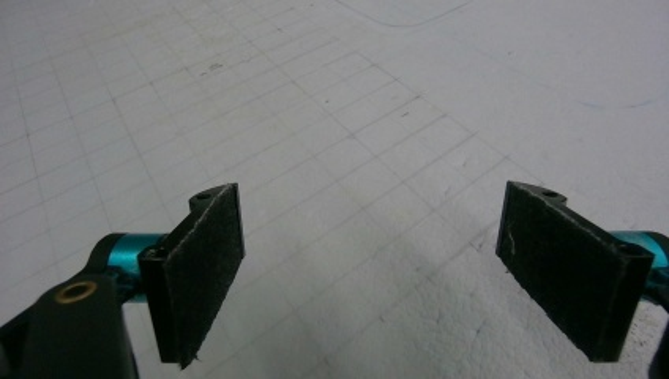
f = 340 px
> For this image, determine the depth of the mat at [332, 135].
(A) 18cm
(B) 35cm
(A)
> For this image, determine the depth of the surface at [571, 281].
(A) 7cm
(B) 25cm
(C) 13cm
(A)
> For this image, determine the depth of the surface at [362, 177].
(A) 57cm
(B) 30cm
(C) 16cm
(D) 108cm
(C)
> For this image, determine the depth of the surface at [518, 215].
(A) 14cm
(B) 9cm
(B)
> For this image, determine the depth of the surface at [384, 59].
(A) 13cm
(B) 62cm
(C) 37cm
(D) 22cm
(D)
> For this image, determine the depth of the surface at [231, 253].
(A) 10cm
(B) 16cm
(A)
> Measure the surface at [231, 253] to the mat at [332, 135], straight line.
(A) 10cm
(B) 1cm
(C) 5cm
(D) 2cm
(A)
